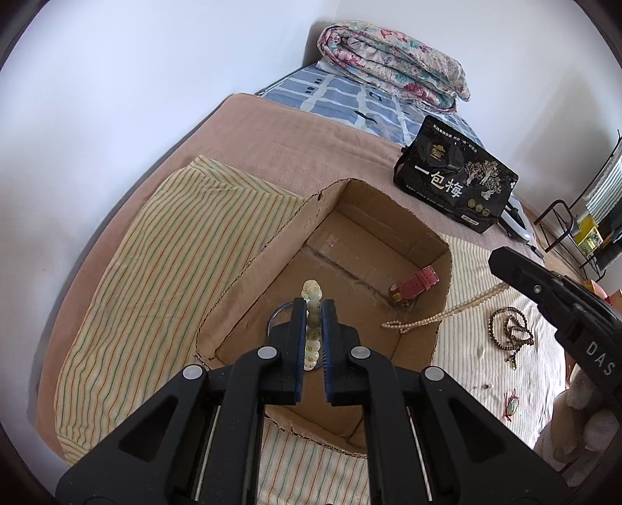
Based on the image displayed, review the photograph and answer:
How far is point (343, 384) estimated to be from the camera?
6.7 centimetres

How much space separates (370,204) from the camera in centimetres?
29.8

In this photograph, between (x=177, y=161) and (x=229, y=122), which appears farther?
(x=229, y=122)

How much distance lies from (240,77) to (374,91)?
2.179 feet

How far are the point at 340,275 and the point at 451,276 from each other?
0.129 meters

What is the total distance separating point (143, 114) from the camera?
0.778 feet

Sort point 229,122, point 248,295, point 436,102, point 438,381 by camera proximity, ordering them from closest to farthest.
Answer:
point 438,381
point 248,295
point 229,122
point 436,102

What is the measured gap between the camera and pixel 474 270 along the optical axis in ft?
1.130

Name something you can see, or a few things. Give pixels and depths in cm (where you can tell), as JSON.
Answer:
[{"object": "long pearl necklace", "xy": [448, 312]}, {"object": "cardboard box", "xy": [272, 248], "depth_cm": 20.8}, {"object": "dark bead strand", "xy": [513, 330]}, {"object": "small green pendant", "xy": [512, 406]}, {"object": "pale bead bracelet", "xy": [313, 307]}]

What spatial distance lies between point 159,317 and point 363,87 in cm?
107.2

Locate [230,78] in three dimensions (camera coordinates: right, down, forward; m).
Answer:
(-0.181, -0.371, 0.415)

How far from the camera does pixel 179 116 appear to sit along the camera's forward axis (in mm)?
324

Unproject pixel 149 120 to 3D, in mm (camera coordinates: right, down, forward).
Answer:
(-239, -183, 257)

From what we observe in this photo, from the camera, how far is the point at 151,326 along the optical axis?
18.6 centimetres

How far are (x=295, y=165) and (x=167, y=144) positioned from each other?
0.747ft

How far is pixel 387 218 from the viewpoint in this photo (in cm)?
29.8

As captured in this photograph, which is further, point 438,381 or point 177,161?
point 177,161

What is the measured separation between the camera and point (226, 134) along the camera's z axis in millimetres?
383
